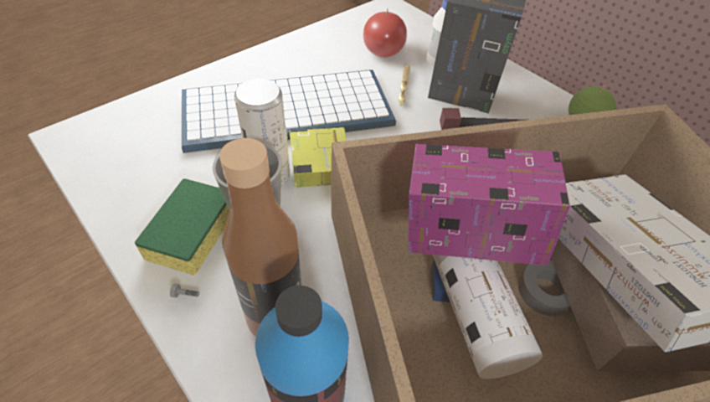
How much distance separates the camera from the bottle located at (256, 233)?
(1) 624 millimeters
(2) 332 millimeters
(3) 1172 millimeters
2
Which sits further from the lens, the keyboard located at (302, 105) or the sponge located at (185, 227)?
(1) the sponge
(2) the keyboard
2
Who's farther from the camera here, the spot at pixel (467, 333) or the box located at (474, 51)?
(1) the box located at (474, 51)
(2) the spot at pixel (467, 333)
1
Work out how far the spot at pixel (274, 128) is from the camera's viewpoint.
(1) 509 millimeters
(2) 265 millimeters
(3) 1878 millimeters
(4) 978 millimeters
1
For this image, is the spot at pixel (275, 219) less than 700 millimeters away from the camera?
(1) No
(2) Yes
2
